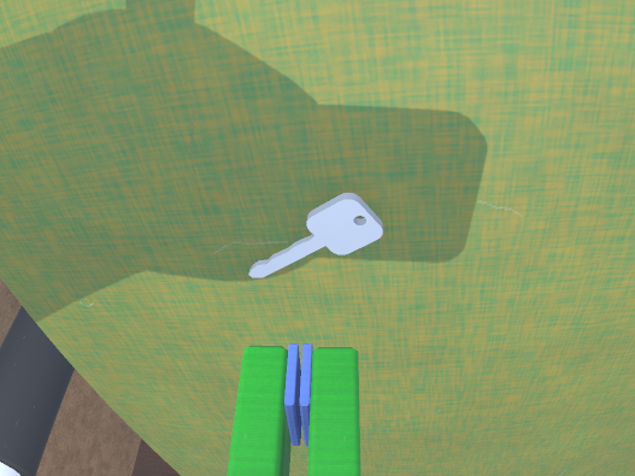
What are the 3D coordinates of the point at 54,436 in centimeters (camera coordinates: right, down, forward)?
(-41.9, 31.8, 68.3)

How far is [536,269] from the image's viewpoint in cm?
16.7

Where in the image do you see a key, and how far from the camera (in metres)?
(328, 231), 0.159 metres

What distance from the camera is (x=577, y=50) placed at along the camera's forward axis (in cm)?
11.0

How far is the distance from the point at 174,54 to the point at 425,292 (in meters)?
0.12

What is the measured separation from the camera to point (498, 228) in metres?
0.15

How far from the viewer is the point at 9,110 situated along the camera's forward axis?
0.14 metres

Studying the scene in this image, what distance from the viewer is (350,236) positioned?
0.16 meters

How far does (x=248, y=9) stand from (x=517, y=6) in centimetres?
6.5

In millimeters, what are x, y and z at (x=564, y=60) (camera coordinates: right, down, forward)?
(64, -45, 113)

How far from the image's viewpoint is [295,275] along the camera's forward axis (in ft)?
0.59

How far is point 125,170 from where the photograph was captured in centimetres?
15.2

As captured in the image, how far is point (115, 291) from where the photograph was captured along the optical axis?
0.20m

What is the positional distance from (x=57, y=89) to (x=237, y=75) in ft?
0.19

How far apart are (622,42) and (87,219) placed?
0.590 ft
